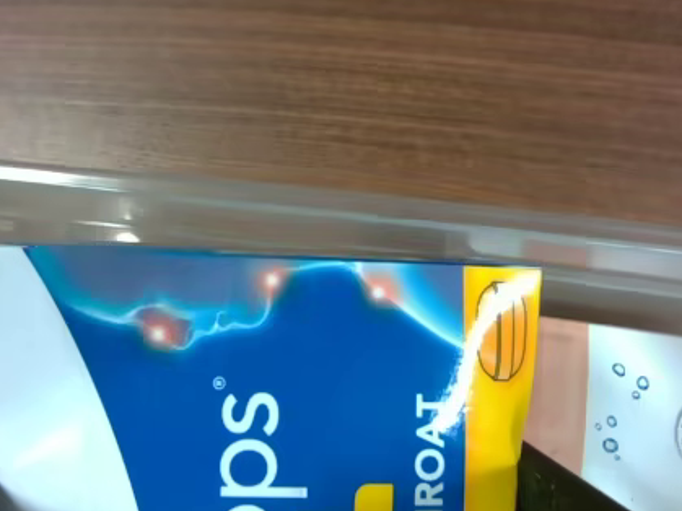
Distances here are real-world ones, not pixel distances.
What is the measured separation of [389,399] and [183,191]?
6.21 inches

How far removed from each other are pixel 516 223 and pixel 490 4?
0.09m

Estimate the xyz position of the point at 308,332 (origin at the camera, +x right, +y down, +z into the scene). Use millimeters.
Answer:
(-5, 11, 77)

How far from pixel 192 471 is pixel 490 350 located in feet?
0.15

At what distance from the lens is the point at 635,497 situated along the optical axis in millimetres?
151

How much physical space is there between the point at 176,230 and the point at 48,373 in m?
0.14

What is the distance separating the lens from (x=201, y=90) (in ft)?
0.71

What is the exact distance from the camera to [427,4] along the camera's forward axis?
0.731ft

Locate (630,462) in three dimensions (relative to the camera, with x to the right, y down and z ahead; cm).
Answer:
(7.7, 5.6, 15.3)

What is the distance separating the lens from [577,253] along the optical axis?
0.21 m

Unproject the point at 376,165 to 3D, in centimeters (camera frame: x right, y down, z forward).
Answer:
(1.3, -3.6, 21.2)

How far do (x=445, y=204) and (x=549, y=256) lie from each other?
0.04 meters

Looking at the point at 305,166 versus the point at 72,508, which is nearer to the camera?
the point at 72,508

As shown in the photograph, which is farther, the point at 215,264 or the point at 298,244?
the point at 298,244

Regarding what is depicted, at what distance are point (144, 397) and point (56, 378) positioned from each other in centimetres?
1.3

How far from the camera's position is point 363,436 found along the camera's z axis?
0.251 ft

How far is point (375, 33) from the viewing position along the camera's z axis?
0.22 m

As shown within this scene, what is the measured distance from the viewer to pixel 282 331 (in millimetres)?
76

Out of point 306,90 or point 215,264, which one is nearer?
point 215,264

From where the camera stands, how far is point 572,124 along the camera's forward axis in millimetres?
214

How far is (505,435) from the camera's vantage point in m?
0.08
